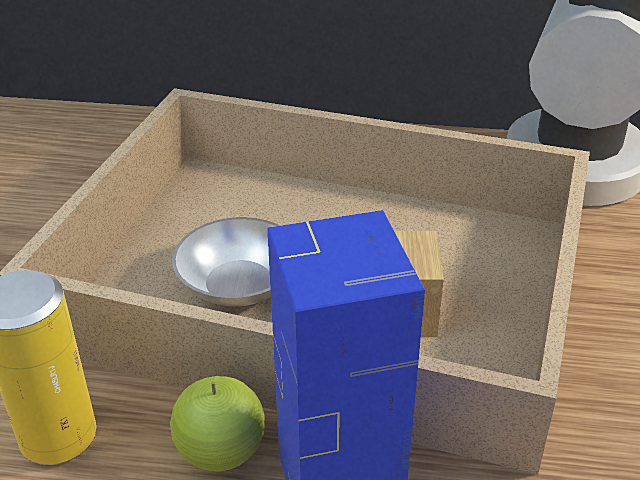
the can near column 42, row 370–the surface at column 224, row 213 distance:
12 in
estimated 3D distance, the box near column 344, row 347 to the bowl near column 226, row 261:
13 in
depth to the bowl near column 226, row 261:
29 in
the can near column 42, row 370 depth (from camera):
21 in
